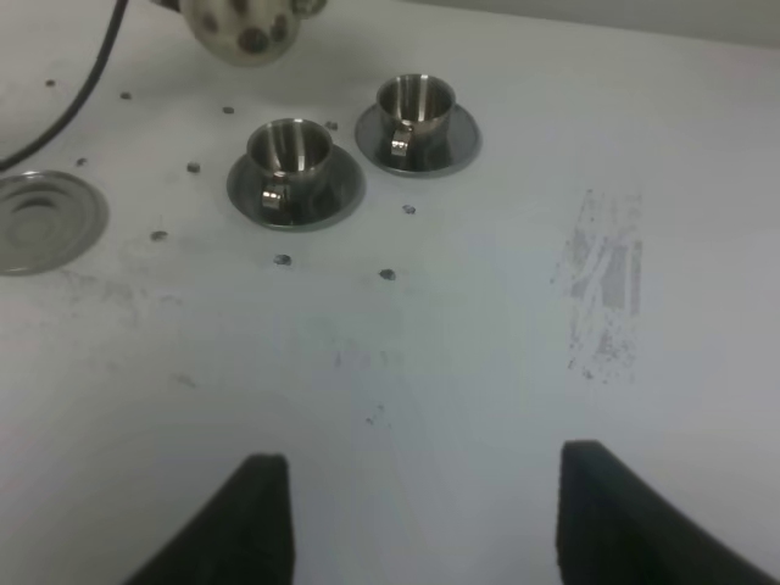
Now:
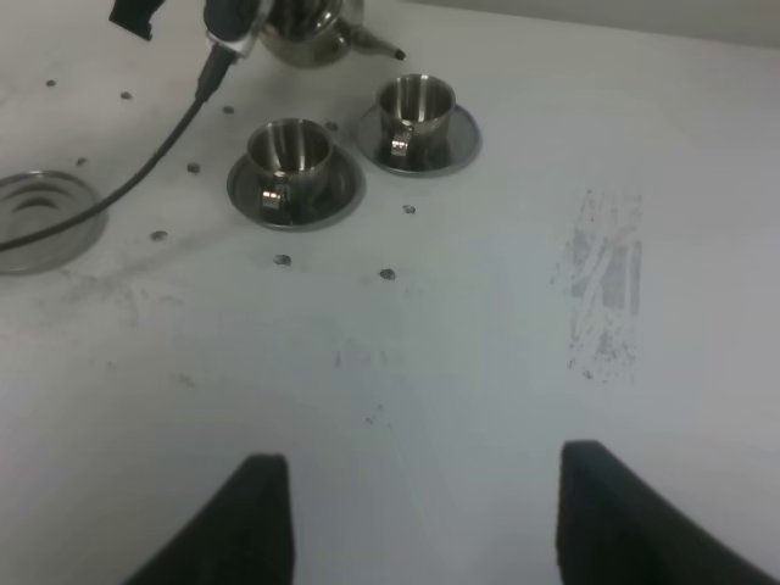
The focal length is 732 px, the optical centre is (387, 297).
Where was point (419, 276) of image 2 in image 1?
[419, 276]
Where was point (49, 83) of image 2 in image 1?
[48, 83]
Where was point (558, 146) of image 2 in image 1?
[558, 146]
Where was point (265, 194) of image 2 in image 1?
[265, 194]
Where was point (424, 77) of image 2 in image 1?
[424, 77]
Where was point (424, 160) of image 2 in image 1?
[424, 160]
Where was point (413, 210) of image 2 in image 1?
[413, 210]
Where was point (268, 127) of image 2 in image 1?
[268, 127]
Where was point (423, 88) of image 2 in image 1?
[423, 88]
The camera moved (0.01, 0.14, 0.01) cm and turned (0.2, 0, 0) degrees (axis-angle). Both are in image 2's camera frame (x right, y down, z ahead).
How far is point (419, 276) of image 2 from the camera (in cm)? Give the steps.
Same point in image 1: (419, 276)
Lens distortion: small
Without the rotation = (419, 276) rotated by (-0.2, 0, 0) degrees = (419, 279)
Disparity in y = 279 − 276 = 3 px, too small to triangulate
Depth ≈ 47.3 cm
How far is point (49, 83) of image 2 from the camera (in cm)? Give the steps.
Same point in image 1: (48, 83)
Lens distortion: small
Without the rotation = (48, 83) rotated by (-0.2, 0, 0) degrees = (48, 86)
Disparity in y = 86 − 83 = 3 px, too small to triangulate
Depth ≈ 60.9 cm
